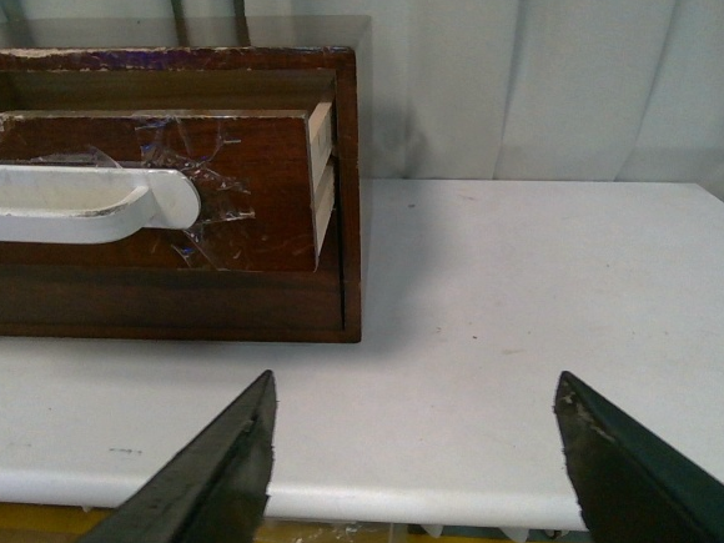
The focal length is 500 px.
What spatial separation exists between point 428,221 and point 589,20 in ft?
0.93

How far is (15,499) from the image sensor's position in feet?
0.95

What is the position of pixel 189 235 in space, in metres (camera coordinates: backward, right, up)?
(-0.243, -0.084, 0.018)

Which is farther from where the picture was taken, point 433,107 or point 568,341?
point 433,107

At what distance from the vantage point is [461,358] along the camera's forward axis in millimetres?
370

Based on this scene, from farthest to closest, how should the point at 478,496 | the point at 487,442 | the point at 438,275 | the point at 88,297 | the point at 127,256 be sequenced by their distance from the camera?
the point at 438,275, the point at 88,297, the point at 487,442, the point at 478,496, the point at 127,256

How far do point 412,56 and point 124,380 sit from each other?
459 millimetres

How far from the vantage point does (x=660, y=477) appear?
70 mm

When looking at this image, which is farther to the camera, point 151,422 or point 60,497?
point 151,422

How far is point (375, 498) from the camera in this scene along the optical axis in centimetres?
27.5

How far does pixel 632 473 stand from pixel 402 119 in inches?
23.23

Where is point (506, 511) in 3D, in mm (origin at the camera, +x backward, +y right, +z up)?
(-271, 79, -132)

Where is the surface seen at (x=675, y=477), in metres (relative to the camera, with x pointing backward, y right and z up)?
(-0.070, 0.045, -0.030)

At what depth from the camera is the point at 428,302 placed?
43.2 cm

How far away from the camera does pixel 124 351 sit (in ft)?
1.24

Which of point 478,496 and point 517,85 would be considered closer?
point 478,496

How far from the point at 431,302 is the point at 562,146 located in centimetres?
33.4

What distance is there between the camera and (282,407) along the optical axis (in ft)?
1.08

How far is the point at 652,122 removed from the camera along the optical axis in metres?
0.60

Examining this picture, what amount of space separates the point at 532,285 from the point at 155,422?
33.1cm

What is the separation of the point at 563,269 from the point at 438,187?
22.4cm

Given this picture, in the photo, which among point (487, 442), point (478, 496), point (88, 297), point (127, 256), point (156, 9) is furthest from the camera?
point (156, 9)

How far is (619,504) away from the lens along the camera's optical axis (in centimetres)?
7.9
